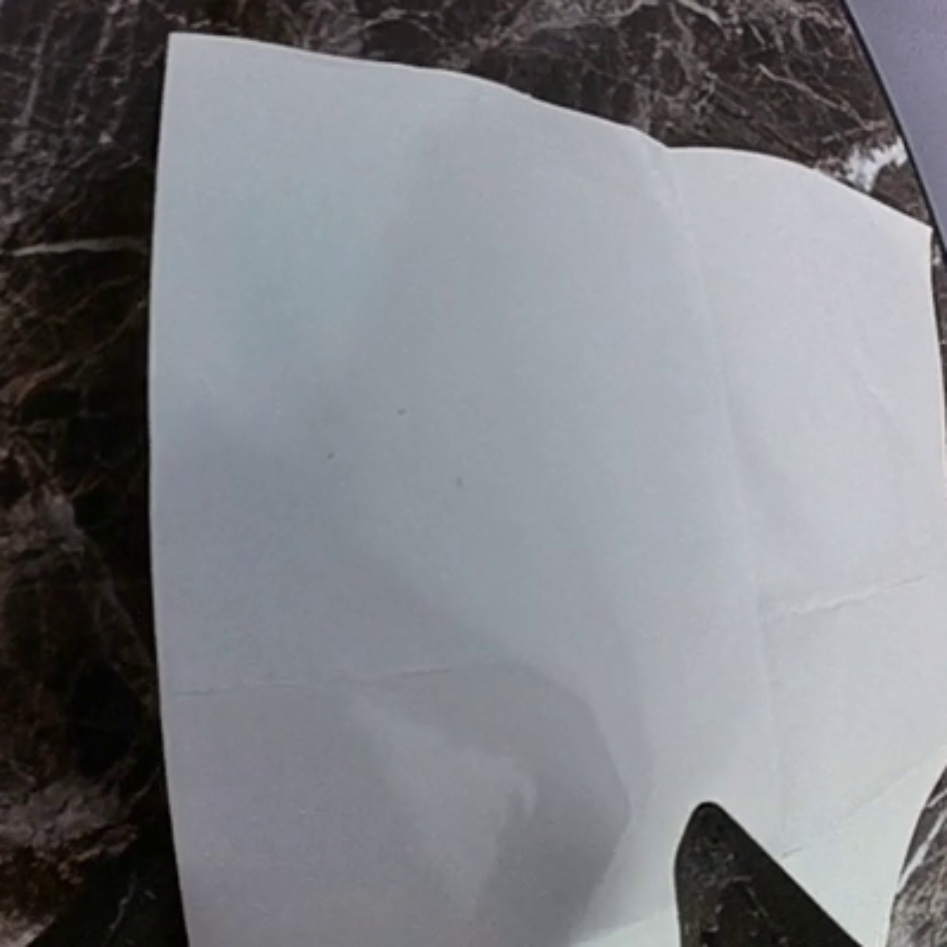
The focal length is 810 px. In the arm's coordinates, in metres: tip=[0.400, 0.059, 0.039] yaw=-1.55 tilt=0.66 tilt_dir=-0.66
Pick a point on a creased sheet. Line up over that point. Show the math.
Creased sheet: at (551, 499)
Spot straight below the gripper: (382, 795)
Gap right in the image ≈ 0.029 m
Gap up in the image ≈ 0.043 m
Image right, in the arm's axes = (cos(yaw), sin(yaw)) = (cos(-1.55), sin(-1.55)) = (0.021, -1.000)
Image up, in the arm's axes = (-sin(yaw), cos(yaw)) = (1.000, 0.021)
Move = gap right × image right + gap up × image up = 0.029 × (0.021, -1.000) + 0.043 × (1.000, 0.021) = (0.044, -0.028) m
Goal = tip + move = (0.400, 0.059) + (0.044, -0.028) = (0.444, 0.031) m
Length of the move = √(0.044² + (-0.028)²) = 0.052 m
Lined up before the move (within 0.02 m)? 0.052 ≥ 0.02, so no
